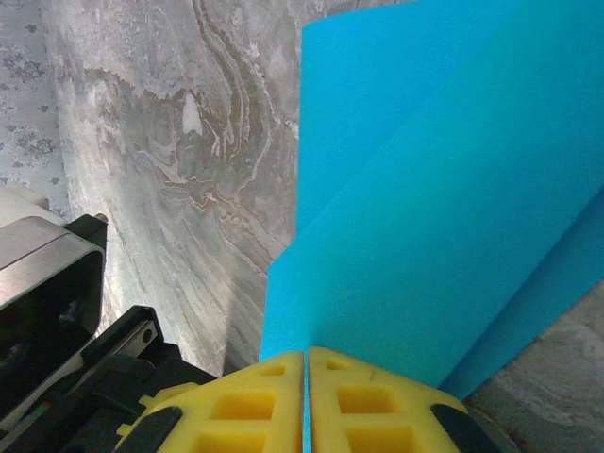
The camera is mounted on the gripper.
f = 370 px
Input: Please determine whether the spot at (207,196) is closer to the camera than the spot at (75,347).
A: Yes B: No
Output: B
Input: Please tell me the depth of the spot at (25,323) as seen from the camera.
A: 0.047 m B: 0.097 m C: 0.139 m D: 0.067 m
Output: B
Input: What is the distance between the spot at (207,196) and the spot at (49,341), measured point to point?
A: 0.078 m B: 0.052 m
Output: A
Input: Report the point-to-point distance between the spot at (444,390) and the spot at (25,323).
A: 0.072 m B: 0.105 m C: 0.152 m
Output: B
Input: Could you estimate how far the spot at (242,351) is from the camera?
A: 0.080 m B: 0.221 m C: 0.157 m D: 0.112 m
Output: C
